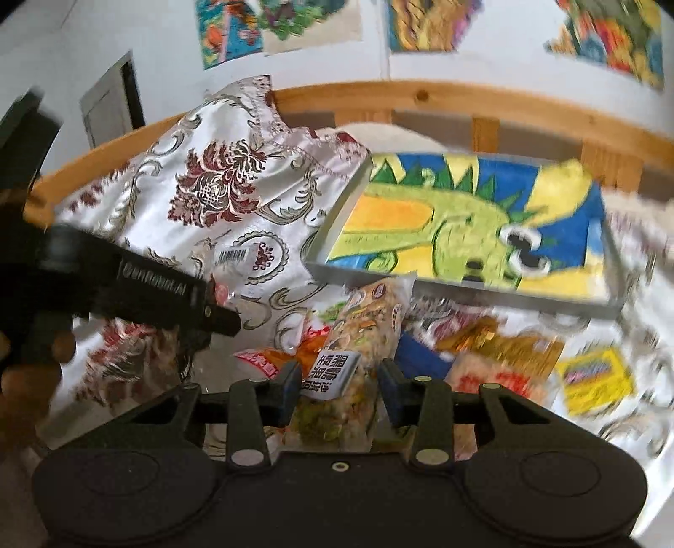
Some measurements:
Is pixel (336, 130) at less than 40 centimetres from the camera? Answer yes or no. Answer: no
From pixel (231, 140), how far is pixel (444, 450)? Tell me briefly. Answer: The estimated distance from pixel (444, 450) to pixel (231, 140) is 51.2 centimetres.
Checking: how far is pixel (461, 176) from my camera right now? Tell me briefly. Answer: The depth of pixel (461, 176) is 42.2 centimetres.
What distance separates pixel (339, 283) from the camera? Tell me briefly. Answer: The depth of pixel (339, 283) is 35.1 centimetres.
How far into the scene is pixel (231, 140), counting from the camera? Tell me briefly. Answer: In this image, the depth of pixel (231, 140) is roughly 44.2 centimetres.
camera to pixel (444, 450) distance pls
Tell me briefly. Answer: Pixel (444, 450) has a depth from the camera of 5.8 centimetres.
